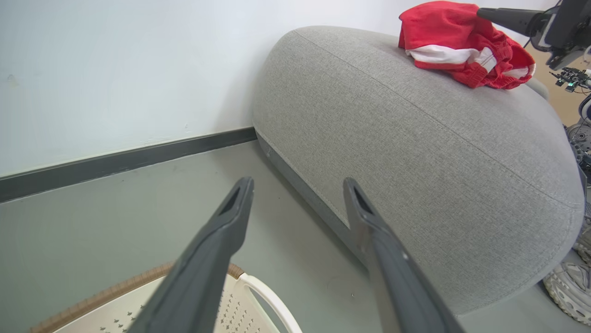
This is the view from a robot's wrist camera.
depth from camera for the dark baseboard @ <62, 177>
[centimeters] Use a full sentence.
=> The dark baseboard @ <62, 177> sits 38.0 cm from the camera.
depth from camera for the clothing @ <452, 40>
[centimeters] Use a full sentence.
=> The clothing @ <452, 40> sits 31.1 cm from the camera.
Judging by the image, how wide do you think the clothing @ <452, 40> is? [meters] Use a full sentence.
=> The width of the clothing @ <452, 40> is 0.085 m.
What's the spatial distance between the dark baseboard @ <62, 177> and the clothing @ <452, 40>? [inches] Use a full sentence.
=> Measured in 3D, the distance from the dark baseboard @ <62, 177> to the clothing @ <452, 40> is 26.7 in.
